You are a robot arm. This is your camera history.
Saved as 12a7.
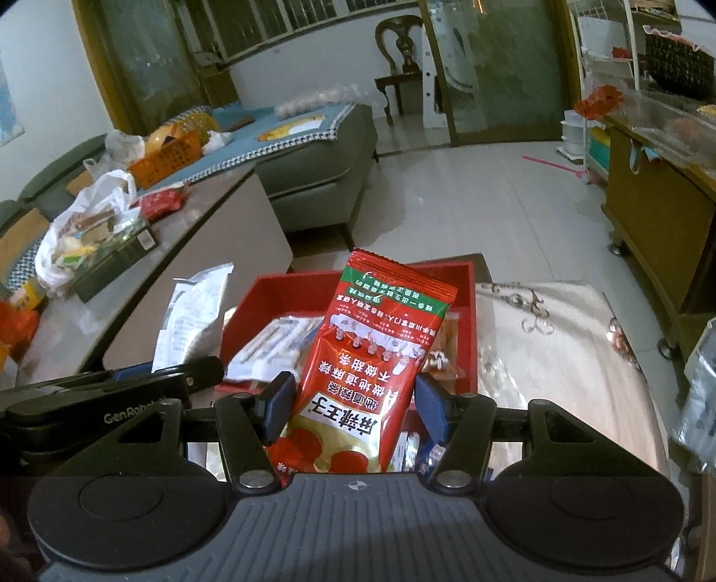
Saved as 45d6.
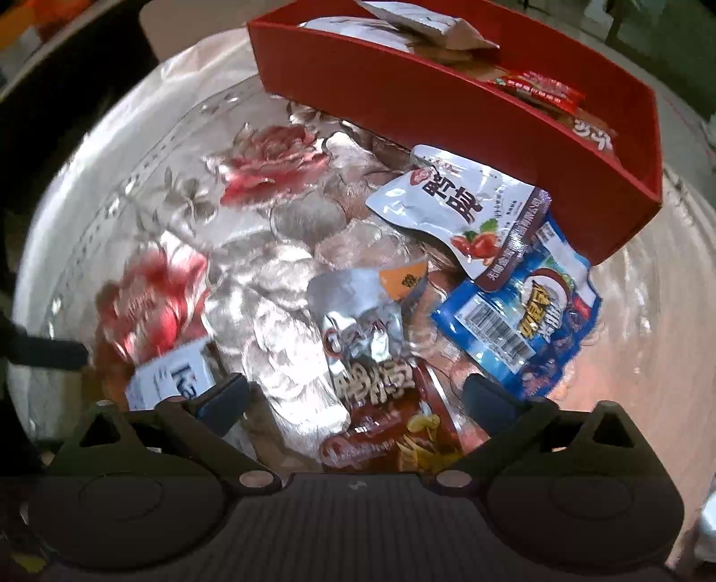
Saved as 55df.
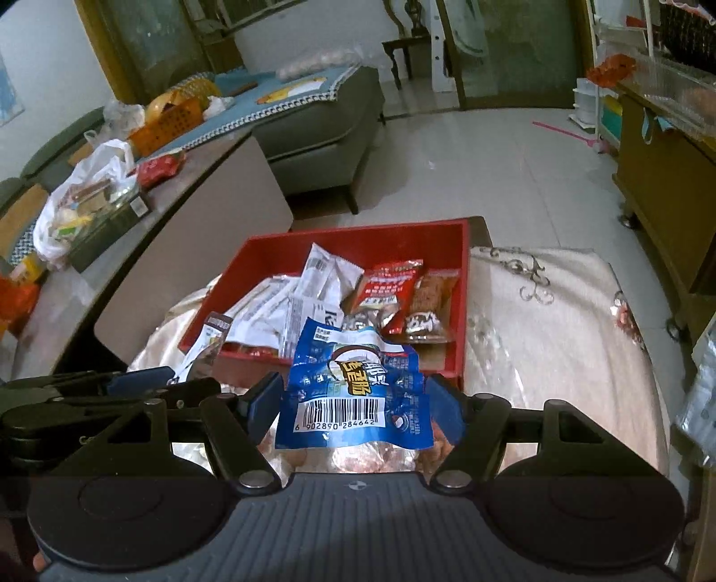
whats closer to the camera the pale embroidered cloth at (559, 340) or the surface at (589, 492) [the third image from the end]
the surface at (589, 492)
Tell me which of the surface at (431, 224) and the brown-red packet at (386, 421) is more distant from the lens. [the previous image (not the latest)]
the surface at (431, 224)
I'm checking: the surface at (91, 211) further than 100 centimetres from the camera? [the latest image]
no
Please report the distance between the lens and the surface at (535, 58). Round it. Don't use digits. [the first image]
one hundred twenty centimetres
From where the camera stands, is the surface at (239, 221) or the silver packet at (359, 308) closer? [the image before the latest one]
the silver packet at (359, 308)
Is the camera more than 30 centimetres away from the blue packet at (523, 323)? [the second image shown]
no
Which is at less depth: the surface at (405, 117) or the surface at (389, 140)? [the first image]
the surface at (389, 140)
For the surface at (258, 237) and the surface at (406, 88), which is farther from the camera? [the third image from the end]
the surface at (406, 88)
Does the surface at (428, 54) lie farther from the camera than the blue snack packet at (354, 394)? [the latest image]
yes
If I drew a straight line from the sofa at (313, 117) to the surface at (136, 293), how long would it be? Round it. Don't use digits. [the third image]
sixty-one centimetres
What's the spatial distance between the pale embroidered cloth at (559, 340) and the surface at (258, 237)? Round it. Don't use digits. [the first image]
sixty-seven centimetres
